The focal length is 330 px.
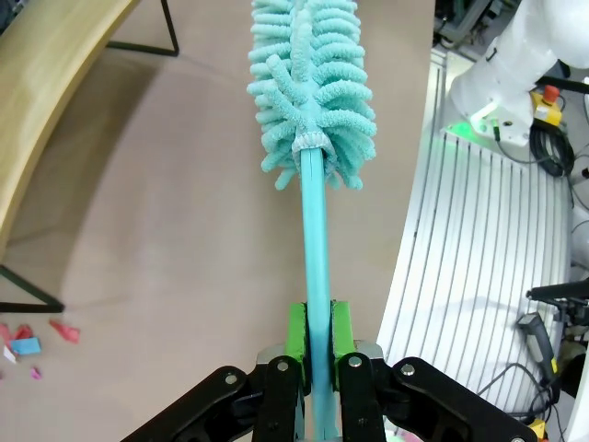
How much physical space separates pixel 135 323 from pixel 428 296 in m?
0.47

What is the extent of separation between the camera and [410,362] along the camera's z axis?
10.0 cm

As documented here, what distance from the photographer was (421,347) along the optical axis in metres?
0.53

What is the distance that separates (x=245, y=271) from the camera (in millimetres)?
391

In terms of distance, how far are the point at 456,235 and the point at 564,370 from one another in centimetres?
42.2

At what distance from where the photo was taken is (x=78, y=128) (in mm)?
409

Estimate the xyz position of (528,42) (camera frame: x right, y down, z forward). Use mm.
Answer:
(399, -316, 412)

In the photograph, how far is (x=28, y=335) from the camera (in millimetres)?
336

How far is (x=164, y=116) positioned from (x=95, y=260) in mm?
215

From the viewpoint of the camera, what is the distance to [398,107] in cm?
46.5

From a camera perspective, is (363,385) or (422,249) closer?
(363,385)

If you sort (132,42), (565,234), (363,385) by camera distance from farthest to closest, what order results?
(565,234), (132,42), (363,385)

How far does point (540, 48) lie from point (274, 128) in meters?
0.56

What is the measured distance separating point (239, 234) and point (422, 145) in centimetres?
42.6

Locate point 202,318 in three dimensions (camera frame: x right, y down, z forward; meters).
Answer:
(-0.111, 0.108, 0.373)

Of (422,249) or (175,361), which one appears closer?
(175,361)

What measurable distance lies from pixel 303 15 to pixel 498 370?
26.51 inches

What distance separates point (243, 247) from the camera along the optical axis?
397 millimetres

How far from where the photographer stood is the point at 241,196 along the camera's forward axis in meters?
0.41

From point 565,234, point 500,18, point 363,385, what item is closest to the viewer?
point 363,385

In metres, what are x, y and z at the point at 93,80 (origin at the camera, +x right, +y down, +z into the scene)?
(-0.325, -0.233, 0.428)

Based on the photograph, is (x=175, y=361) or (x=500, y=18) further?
(x=500, y=18)

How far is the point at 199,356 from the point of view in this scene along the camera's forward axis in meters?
0.36
